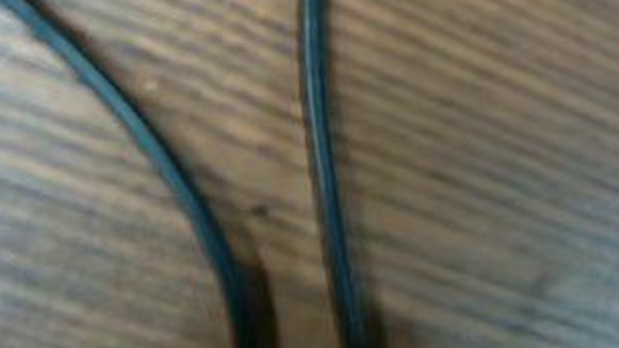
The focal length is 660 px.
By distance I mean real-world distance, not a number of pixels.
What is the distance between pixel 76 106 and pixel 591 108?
76 millimetres

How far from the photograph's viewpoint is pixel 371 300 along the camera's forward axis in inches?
3.97

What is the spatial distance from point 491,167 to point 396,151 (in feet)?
0.05

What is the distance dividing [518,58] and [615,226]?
0.03 meters

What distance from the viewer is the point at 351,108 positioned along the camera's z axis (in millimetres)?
97

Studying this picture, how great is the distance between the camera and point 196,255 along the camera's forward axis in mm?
98

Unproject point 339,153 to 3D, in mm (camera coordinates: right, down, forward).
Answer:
(4, -3, 97)

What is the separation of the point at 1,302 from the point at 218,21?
0.168 ft

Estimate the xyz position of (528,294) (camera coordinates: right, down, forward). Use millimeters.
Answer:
(34, 19, 103)

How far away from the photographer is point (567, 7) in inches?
3.84

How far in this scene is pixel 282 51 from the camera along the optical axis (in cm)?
9.5

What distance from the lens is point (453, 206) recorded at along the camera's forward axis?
100 millimetres

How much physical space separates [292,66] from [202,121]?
1.5 centimetres

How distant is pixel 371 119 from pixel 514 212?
2.7 cm

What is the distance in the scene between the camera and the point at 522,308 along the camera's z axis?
10.3 cm

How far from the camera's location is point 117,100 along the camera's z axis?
0.09 metres

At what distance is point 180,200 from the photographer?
9.5 cm

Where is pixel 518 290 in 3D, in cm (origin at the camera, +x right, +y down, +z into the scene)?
(3.3, 1.8, 10.3)
